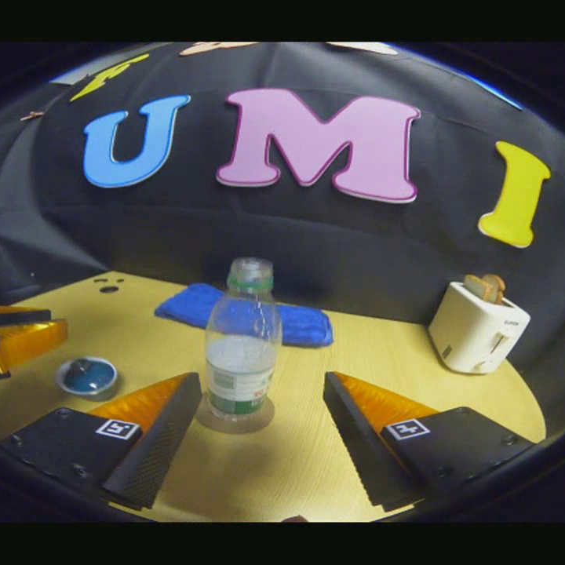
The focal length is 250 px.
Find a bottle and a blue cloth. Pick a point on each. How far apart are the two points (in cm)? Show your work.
Bottle: pixel (242, 326), depth ~ 18.3 cm
Blue cloth: pixel (187, 308), depth ~ 49.9 cm
Offset in the image plane ~ 14.4 cm
Depth offset = 49.9 - 18.3 = 31.6 cm
Total distance = sqrt(offset in the image plane**2 + depth offset**2) = sqrt(14.4**2 + 31.6**2) = 34.7 cm
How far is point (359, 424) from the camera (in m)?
0.084
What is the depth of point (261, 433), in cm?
25.0
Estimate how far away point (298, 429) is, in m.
0.259
